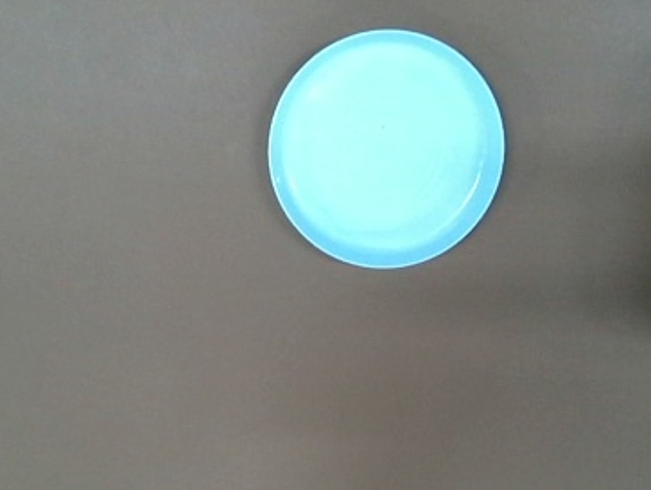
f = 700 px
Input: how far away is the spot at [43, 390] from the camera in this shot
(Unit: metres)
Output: 0.627
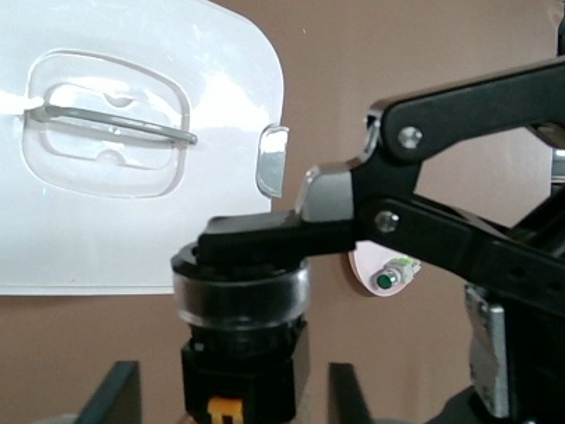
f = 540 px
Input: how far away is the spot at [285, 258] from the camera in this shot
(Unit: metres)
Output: 0.126
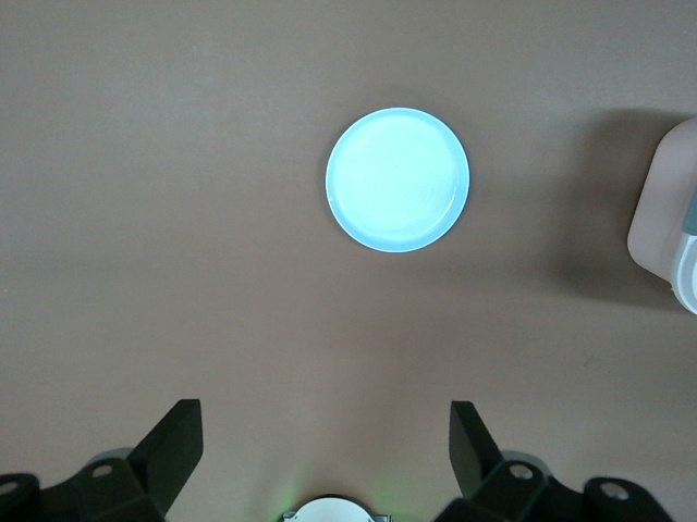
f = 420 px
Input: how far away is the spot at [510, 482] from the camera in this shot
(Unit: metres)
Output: 0.101
